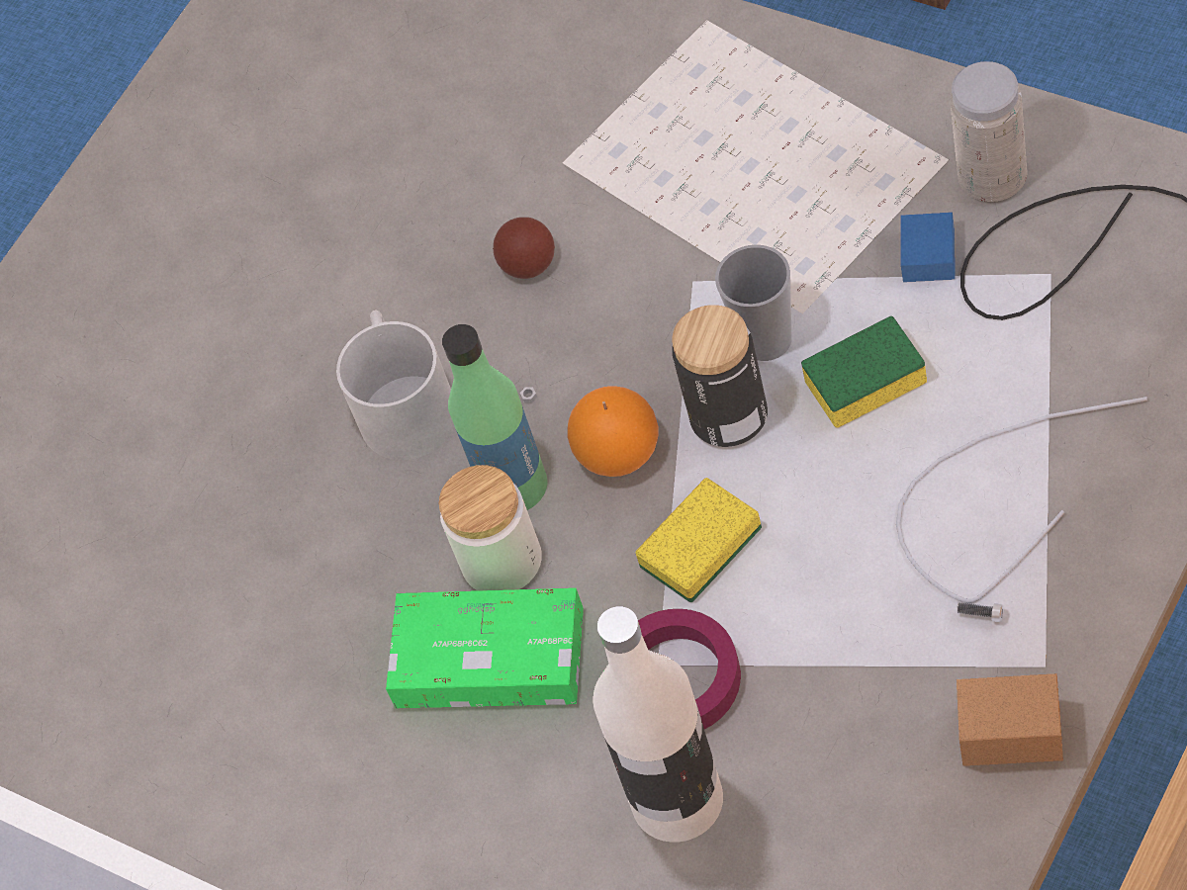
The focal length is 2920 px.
As for the jar @ [988, 132] and the bottle @ [655, 734], the farther away is the jar.
Between the bottle @ [655, 734] and the jar @ [988, 132], the distance is 2 feet.
The depth at point [20, 46] is 14 feet.
Along the camera's viewing axis, the block @ [927, 247] is 9 feet out.
